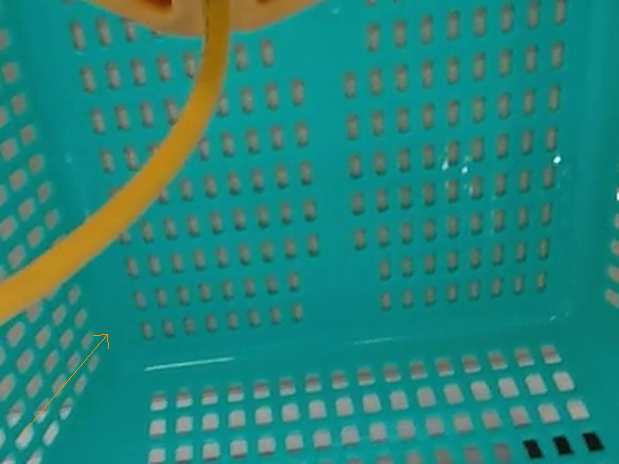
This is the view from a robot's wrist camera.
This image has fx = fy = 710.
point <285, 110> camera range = 25.4 centimeters.
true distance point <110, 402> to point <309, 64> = 14.8 centimeters.
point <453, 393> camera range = 28.9 centimeters.
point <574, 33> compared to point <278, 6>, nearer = Point <278, 6>.
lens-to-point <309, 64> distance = 24.8 centimeters.
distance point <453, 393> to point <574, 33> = 13.9 centimeters.
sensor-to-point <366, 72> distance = 25.2 centimeters.
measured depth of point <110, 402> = 27.1 centimeters.
